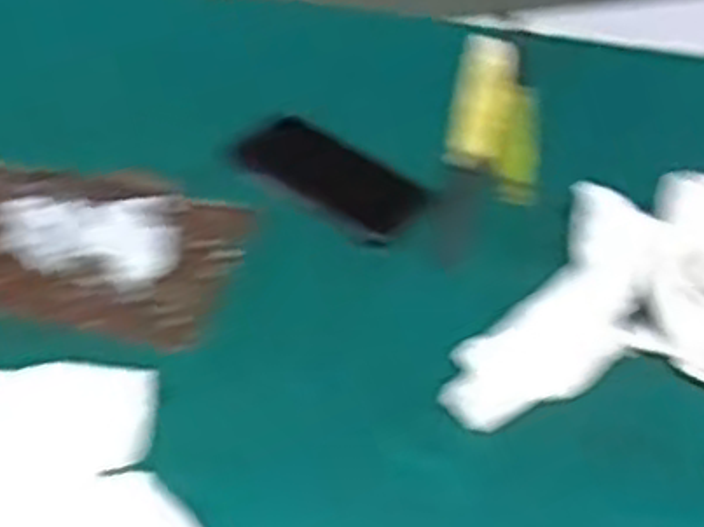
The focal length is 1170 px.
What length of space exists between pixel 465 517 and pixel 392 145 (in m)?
0.36

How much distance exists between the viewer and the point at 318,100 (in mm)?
1037

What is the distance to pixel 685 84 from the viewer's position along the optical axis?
39.33 inches

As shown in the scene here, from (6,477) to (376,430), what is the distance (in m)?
0.22

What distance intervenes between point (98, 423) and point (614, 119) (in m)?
0.51

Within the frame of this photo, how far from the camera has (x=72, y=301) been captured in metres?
0.85

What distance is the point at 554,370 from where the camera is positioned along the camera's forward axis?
0.79 m

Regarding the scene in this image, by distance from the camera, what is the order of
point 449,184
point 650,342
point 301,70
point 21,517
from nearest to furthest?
point 21,517
point 650,342
point 449,184
point 301,70

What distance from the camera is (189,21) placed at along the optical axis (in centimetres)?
106.5

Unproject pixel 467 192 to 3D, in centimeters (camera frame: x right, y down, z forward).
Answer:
(9.2, -5.6, 92.6)

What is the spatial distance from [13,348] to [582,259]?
15.40 inches

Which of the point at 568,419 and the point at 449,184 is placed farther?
the point at 449,184

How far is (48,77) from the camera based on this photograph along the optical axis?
1088 millimetres

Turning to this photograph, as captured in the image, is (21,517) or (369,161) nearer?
(21,517)

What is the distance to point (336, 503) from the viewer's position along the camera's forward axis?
2.419 ft

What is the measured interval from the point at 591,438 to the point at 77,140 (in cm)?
56.7

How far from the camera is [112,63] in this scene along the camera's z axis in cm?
108.0

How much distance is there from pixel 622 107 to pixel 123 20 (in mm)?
445

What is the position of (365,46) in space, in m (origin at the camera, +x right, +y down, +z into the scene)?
(0.014, -0.185, 1.011)

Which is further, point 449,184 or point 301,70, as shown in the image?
point 301,70

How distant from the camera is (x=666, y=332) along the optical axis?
0.81 metres

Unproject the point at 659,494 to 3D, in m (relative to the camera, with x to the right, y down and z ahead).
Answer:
(0.194, 0.147, 0.718)

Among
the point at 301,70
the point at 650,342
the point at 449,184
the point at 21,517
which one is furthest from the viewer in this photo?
the point at 301,70
